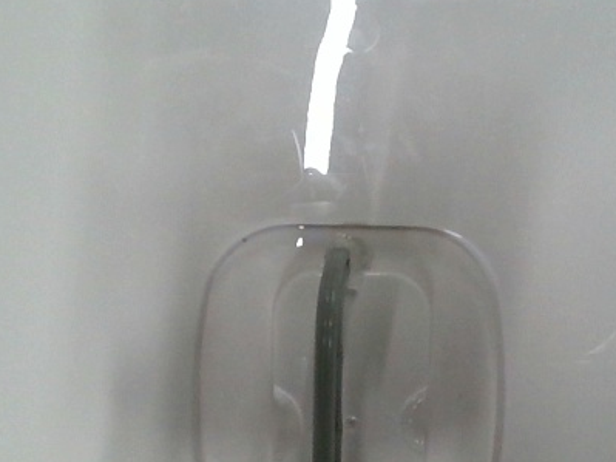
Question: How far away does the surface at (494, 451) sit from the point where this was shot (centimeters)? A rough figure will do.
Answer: About 19cm from the camera.

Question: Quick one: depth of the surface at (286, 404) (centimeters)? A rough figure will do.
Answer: I'd estimate 19cm.

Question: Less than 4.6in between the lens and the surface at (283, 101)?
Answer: nope

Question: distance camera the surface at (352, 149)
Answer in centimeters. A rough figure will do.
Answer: Close to 19cm.

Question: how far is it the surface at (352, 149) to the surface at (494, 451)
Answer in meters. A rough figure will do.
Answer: Estimated: 0.11m.

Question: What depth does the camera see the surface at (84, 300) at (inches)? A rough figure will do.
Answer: 7in from the camera.

